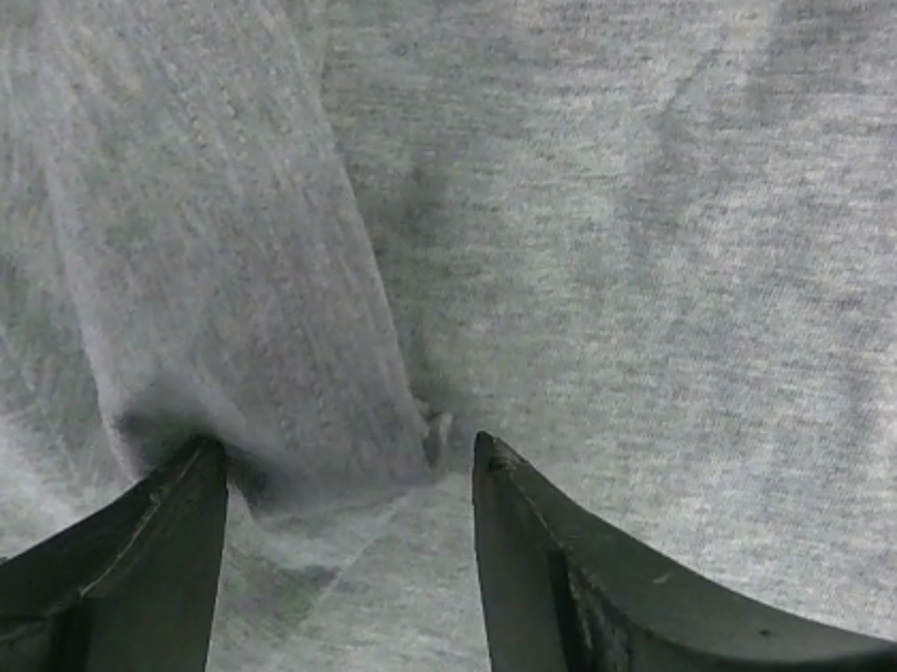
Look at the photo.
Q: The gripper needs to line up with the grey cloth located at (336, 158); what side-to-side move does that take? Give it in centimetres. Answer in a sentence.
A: The off-center distance of the grey cloth from the gripper centerline is 0.2cm to the left.
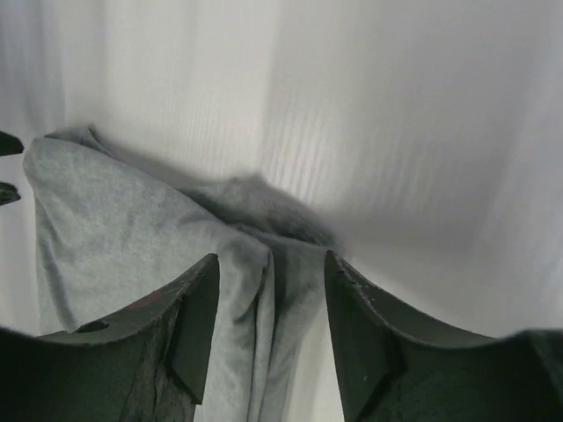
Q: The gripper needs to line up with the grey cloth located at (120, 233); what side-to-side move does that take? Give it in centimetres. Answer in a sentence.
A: The off-center distance of the grey cloth from the gripper centerline is 9.8cm to the left.
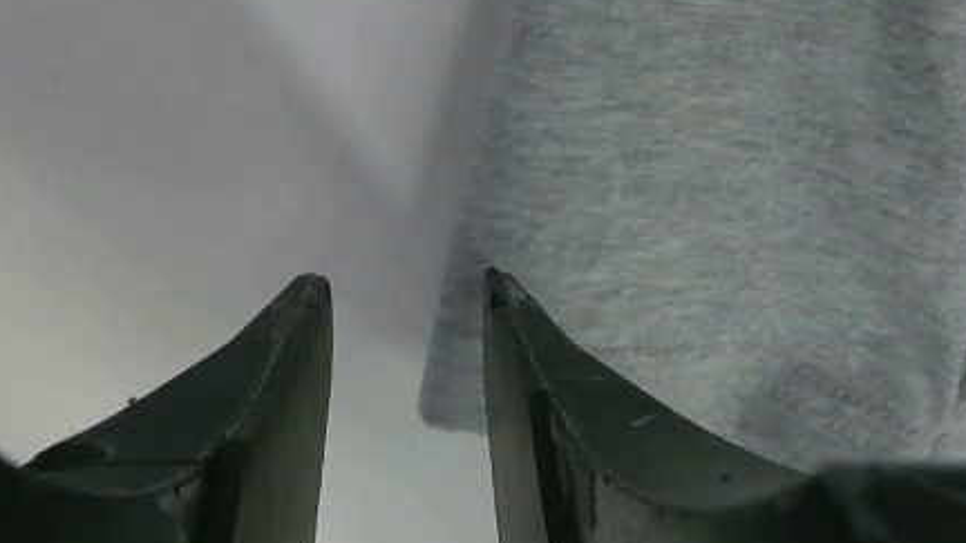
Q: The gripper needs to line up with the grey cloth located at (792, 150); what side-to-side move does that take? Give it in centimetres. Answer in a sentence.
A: The off-center distance of the grey cloth from the gripper centerline is 6.8cm to the right.
